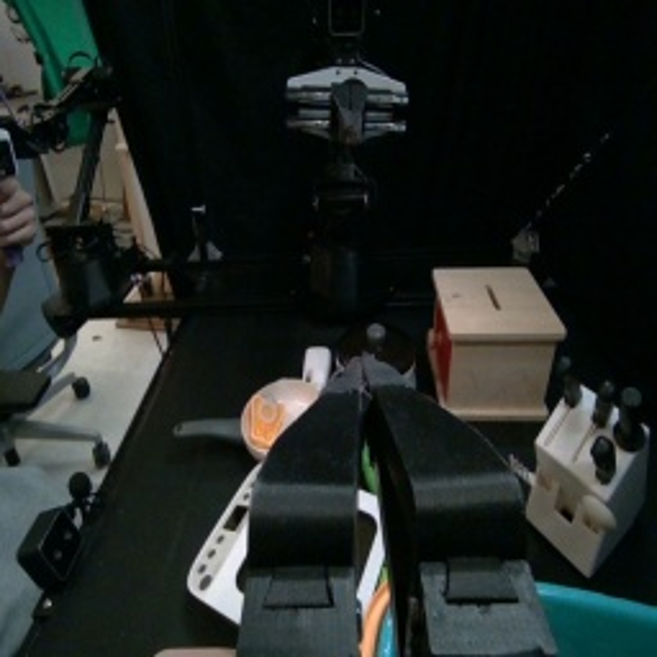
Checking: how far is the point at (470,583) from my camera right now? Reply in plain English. Around 3 in.
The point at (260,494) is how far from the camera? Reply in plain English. Maybe 3 in.
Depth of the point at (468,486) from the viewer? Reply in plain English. It's about 3 in away.
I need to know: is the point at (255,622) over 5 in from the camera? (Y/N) N.
